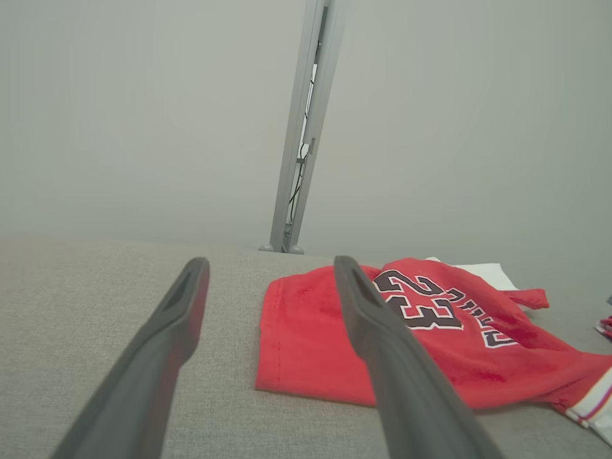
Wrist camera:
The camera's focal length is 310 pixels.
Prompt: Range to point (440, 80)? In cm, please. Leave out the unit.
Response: 65.4

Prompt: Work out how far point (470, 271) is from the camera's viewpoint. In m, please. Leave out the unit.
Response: 0.522

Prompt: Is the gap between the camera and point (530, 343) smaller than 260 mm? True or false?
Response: False.

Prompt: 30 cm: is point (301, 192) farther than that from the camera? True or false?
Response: True.

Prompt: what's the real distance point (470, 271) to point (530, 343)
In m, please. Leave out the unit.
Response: 0.197

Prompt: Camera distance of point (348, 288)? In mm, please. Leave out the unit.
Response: 91

